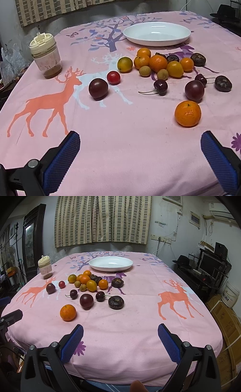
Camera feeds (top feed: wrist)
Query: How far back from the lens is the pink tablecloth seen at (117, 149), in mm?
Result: Around 209 millimeters.
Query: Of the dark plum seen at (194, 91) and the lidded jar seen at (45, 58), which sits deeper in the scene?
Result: The lidded jar.
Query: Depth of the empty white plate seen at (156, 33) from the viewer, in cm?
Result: Around 55.7 centimeters.
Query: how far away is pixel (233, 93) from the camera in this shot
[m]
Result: Around 0.246 meters.
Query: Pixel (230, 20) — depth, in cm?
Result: Around 94.7 centimeters.
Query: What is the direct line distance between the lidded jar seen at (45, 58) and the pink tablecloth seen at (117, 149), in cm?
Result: Around 31.7 centimeters.
